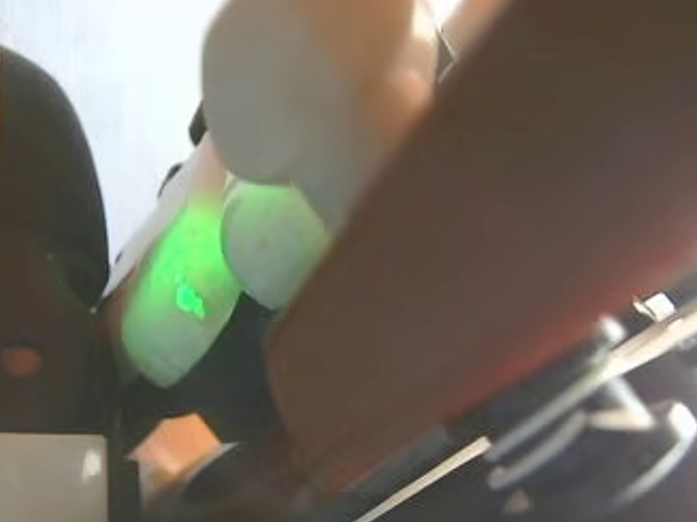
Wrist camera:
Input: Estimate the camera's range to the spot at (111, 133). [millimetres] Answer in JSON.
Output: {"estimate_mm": 163}
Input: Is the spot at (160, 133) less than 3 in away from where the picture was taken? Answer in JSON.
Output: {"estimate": false}
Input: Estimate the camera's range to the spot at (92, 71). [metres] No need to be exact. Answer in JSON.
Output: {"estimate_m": 0.15}
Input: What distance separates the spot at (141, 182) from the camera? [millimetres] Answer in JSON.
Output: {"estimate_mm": 181}
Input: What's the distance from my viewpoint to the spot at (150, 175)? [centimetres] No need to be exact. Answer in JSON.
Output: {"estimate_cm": 18}
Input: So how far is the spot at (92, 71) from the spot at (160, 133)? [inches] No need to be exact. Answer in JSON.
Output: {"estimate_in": 1}
